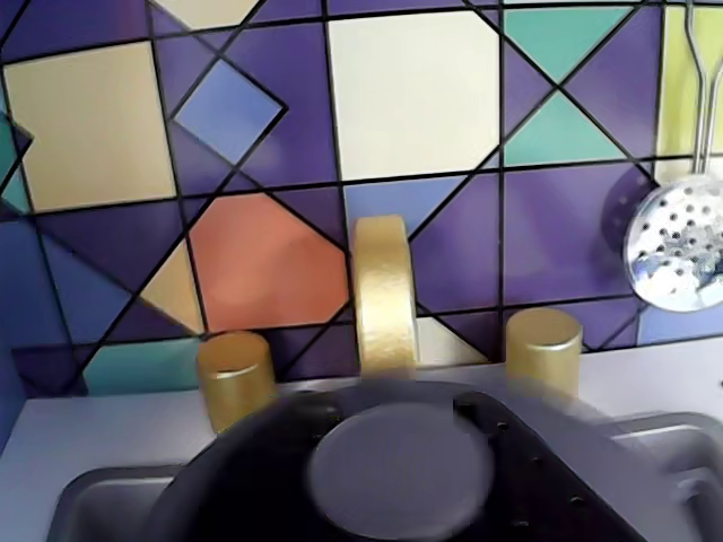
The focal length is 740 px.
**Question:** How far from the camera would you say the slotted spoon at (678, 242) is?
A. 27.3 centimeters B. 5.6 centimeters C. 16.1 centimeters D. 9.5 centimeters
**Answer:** A

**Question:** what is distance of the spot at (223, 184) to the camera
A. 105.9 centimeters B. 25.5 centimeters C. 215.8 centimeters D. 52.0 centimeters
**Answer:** B

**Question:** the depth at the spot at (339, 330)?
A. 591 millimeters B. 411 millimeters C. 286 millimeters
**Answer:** C

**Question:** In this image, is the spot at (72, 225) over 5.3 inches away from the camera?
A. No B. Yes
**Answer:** B

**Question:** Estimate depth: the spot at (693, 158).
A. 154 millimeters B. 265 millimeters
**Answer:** B

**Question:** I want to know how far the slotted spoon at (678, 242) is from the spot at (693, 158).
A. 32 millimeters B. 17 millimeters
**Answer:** A

